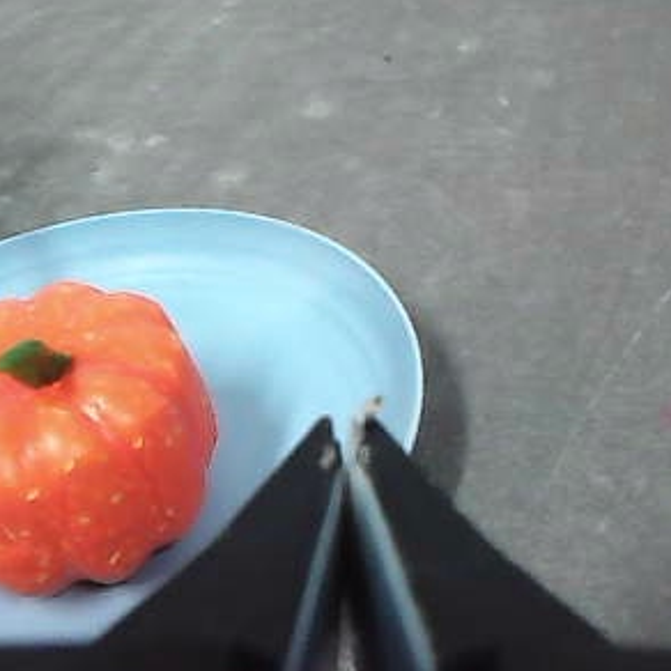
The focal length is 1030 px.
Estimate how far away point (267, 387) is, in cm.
31.5
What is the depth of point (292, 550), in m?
0.09
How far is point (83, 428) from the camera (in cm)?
23.7
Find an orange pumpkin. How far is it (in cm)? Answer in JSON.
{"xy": [49, 430], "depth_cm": 23.6}
